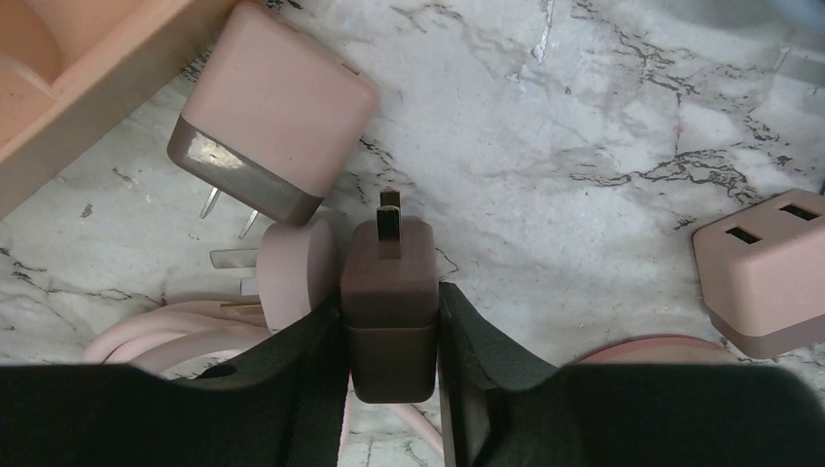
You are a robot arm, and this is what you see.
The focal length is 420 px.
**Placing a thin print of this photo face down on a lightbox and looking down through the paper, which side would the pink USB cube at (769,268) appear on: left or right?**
left

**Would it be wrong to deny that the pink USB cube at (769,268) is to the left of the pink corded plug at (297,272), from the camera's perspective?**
no

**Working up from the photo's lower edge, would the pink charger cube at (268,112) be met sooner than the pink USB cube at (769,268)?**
no

